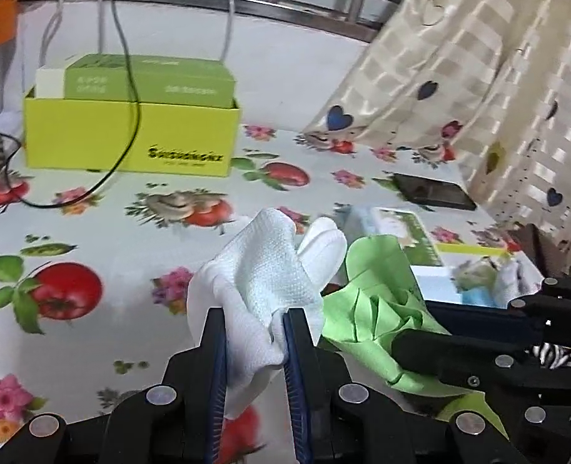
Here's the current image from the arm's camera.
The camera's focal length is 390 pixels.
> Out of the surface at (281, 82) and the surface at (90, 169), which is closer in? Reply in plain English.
Of the surface at (281, 82) and the surface at (90, 169), the lower depth value goes to the surface at (90, 169).
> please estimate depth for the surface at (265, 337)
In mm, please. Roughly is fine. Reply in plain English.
By my estimate, the surface at (265, 337) is 106 millimeters from the camera.
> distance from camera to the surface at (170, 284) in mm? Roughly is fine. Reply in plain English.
The surface at (170, 284) has a depth from the camera of 330 millimeters.
